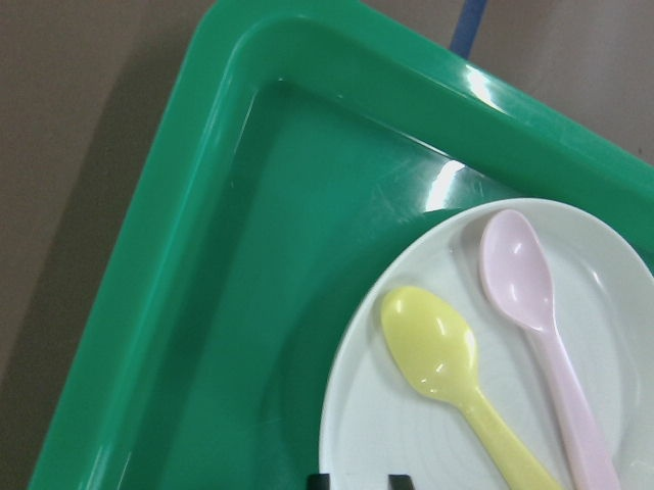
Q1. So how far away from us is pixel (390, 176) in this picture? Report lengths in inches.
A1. about 7.7 inches

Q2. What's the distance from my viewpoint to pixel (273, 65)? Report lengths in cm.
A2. about 17.0 centimetres

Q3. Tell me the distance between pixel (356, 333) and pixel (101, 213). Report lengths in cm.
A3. about 10.1 centimetres

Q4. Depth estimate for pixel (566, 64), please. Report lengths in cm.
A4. about 23.2 centimetres

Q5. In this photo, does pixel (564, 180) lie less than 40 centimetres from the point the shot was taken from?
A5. yes

